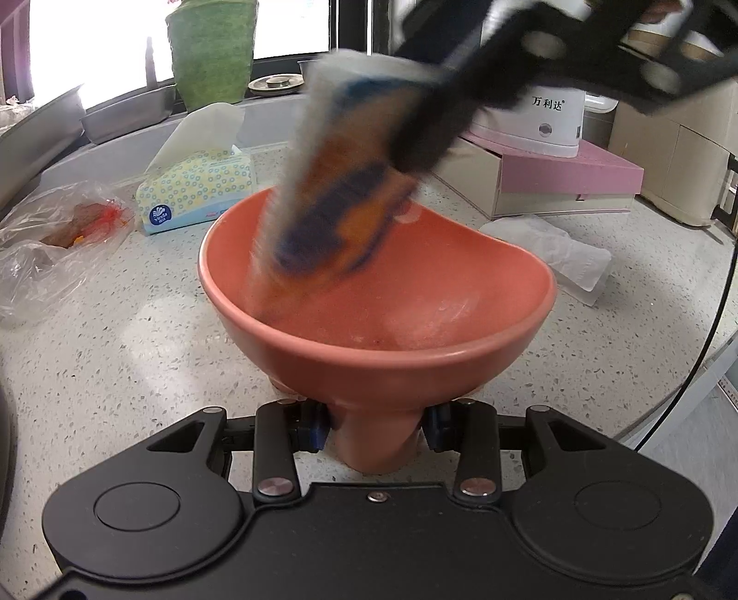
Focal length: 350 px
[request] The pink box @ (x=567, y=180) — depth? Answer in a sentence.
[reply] The depth is 31.8 centimetres.
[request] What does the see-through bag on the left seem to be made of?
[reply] Clear thin plastic
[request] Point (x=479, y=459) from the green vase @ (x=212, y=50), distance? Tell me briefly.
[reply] About 47.9 centimetres, straight-line.
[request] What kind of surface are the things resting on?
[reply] A pale speckled countertop
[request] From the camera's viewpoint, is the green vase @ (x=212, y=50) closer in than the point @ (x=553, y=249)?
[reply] no
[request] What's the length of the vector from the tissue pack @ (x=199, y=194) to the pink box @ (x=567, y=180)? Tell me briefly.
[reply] Around 41.0 centimetres, point to point.
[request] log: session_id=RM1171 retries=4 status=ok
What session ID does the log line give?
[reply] The session ID is RM1171.
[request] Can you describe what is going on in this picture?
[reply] A black gripper is holding the stem of a salmon-coloured footed bowl, while another black gripper holds a blurry orange, white and blue packet over it. Around them on a speckled counter are a tissue pack, a clear plastic bag, a pink and white box and a white appliance. A green vase stands at the back near a bright window.
